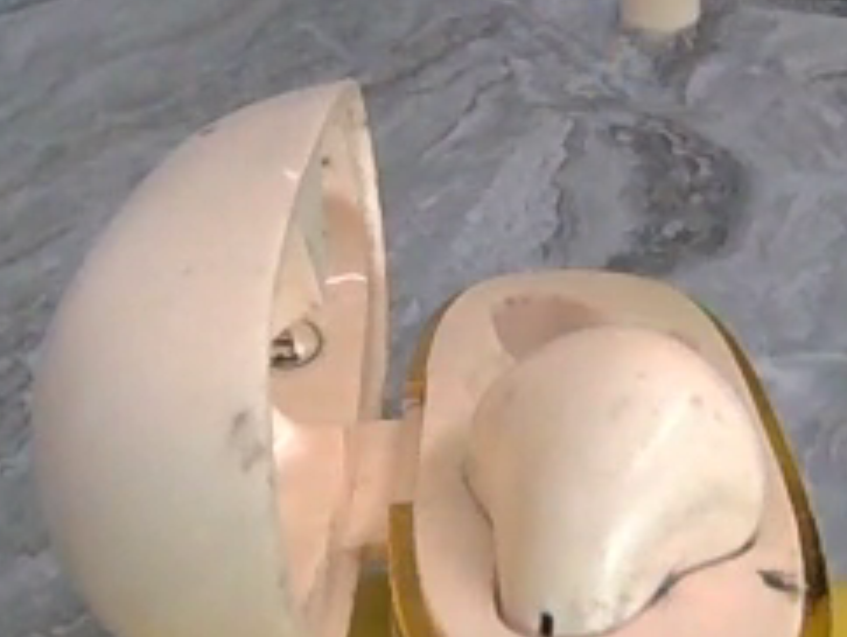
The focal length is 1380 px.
The pale beige earbud at x=617, y=470 sits seven centimetres from the camera.
The 3D distance between the pale beige earbud at x=617, y=470 and the lid at x=215, y=453 comes to two centimetres.
